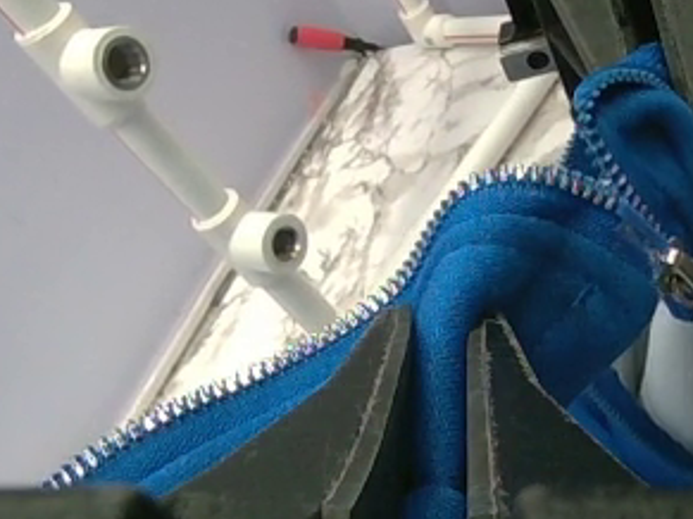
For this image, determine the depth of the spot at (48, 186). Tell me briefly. From the viewpoint of this photo, the spot at (48, 186) is 30.7 in away.
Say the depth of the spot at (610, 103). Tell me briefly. Measured from the camera, the spot at (610, 103) is 6.2 in away.
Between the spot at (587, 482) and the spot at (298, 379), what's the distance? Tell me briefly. The straight-line distance between the spot at (587, 482) and the spot at (298, 379) is 3.3 in.
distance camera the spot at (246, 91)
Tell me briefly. From the lens, the spot at (246, 91) is about 37.1 in away.
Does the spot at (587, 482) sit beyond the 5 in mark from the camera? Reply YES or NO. NO.
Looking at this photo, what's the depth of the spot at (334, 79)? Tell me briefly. The camera is separated from the spot at (334, 79) by 40.7 in.
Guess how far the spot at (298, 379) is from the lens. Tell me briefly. From where the picture was taken, the spot at (298, 379) is about 6.2 in away.
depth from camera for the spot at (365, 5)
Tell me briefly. From the viewpoint of this photo, the spot at (365, 5) is 40.1 in away.
